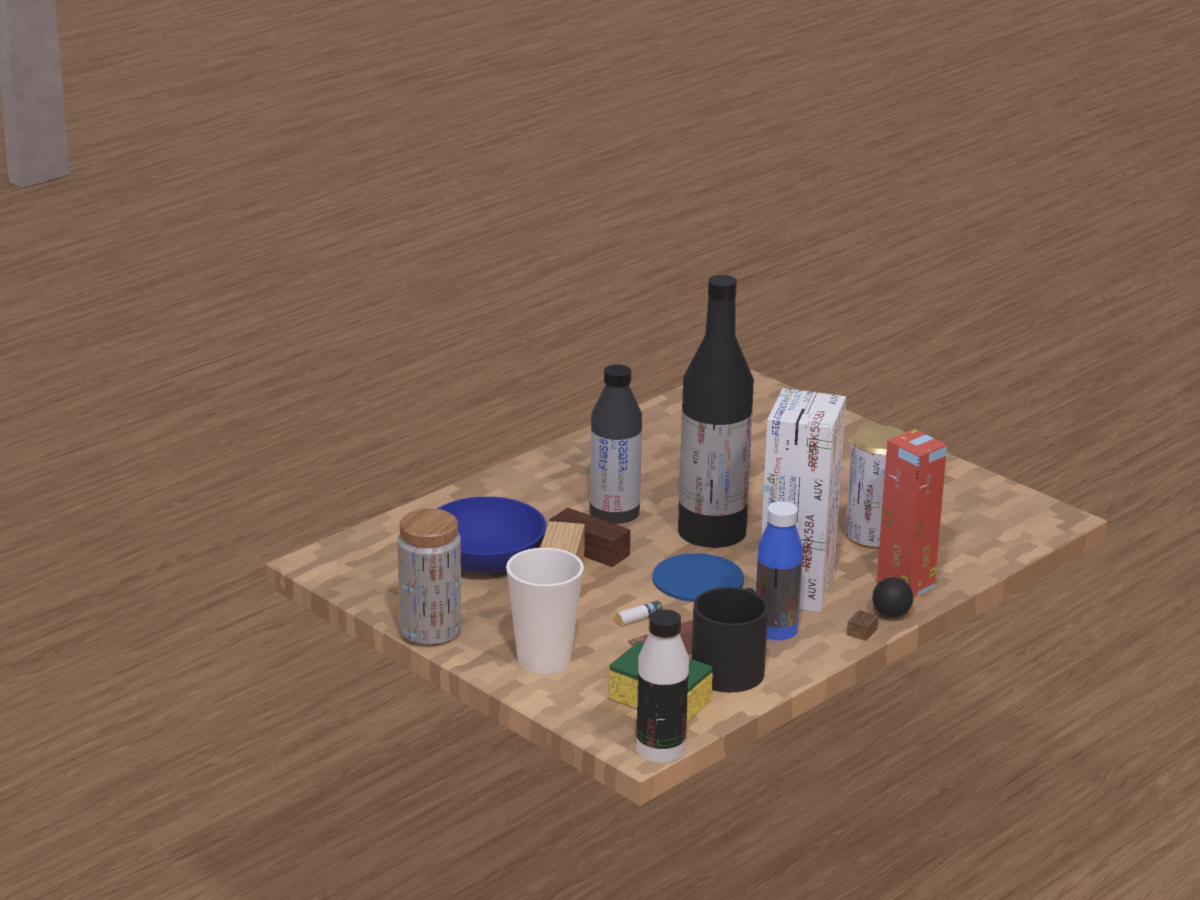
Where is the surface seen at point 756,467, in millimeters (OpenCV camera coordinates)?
(181, 20, 2987)

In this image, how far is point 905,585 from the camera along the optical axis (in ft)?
8.766

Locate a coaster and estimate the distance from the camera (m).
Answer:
(695, 575), 2.753 m

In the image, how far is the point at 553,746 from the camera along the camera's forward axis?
8.195 feet

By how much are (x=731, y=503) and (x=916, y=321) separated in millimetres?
2458

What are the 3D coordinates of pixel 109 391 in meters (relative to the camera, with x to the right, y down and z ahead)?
(-0.920, -0.110, 4.836)

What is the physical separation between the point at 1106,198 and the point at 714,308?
3.278m

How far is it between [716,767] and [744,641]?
1259mm

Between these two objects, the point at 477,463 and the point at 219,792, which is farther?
the point at 477,463

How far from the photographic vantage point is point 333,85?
6.395 meters

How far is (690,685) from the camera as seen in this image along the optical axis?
249.2 centimetres

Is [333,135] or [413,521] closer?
[413,521]

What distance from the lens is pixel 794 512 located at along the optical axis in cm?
259.4

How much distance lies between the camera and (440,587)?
258.9cm

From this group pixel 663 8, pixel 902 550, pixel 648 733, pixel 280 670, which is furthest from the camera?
pixel 663 8

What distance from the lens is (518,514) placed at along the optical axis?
2811 millimetres

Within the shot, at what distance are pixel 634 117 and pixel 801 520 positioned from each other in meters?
3.679

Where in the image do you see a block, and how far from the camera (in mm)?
[599, 537], 2768 mm

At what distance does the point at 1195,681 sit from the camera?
3.990 meters
